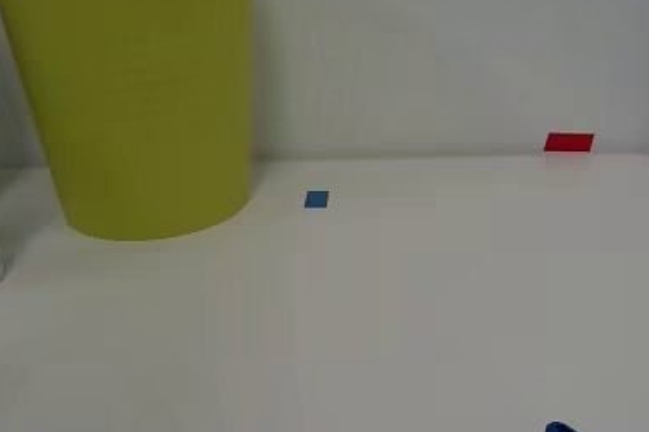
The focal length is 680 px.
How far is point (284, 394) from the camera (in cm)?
34.2
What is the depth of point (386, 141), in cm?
65.4
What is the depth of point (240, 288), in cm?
44.2
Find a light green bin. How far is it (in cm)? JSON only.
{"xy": [135, 69], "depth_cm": 44.6}
